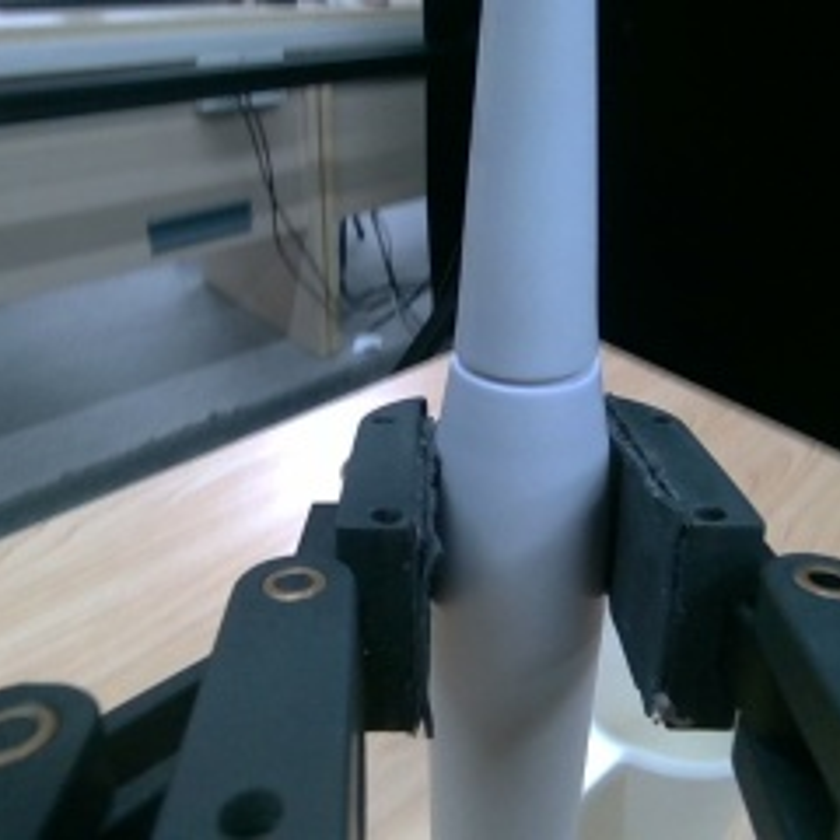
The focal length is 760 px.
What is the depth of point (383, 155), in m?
1.678
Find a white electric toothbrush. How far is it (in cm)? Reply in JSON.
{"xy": [523, 439], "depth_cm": 8.8}
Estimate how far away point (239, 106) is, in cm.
143.0
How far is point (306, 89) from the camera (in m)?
1.500
